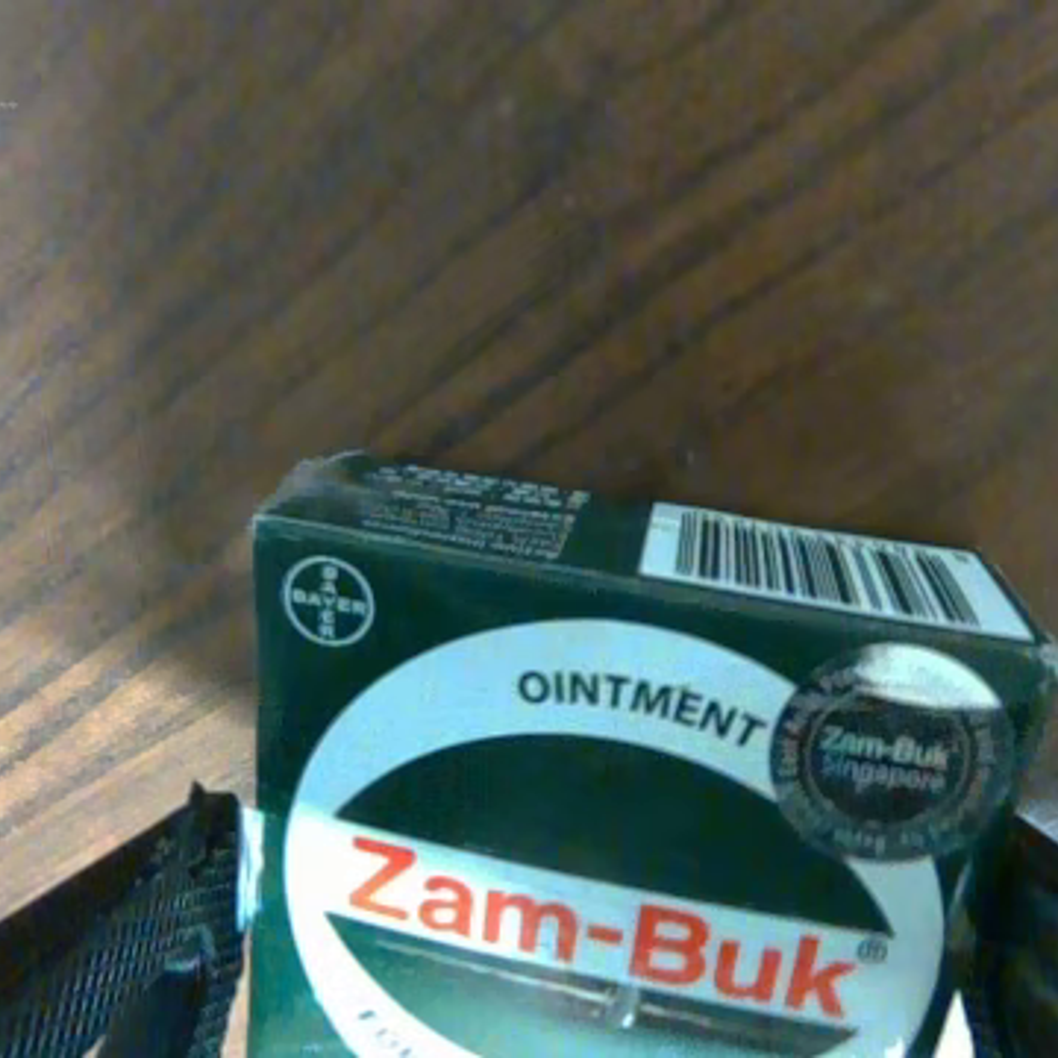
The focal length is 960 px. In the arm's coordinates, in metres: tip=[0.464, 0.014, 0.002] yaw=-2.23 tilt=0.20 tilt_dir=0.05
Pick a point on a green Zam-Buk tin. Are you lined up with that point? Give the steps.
Green Zam-Buk tin: pixel (653, 721)
Going straight down, the gripper lands at: (594, 874)
Offset right in the picture ~ 0.006 m
Offset up in the picture ~ 0.025 m
Picture right, in the arm's axes = (cos(yaw), sin(yaw)) = (cos(-2.23), sin(-2.23)) = (-0.612, -0.790)
Picture up, in the arm's axes = (-sin(yaw), cos(yaw)) = (0.790, -0.612)
Move = offset right * picture right + offset up * picture up = 0.006 * (-0.612, -0.790) + 0.025 * (0.790, -0.612) = (0.016, -0.020) m
Goal = tip + move = (0.464, 0.014) + (0.016, -0.020) = (0.480, -0.006) m
Length of the move = sqrt(0.016**2 + (-0.020)**2) = 0.026 m
Lined up (within 0.02 m)? 0.026 >= 0.02, so no
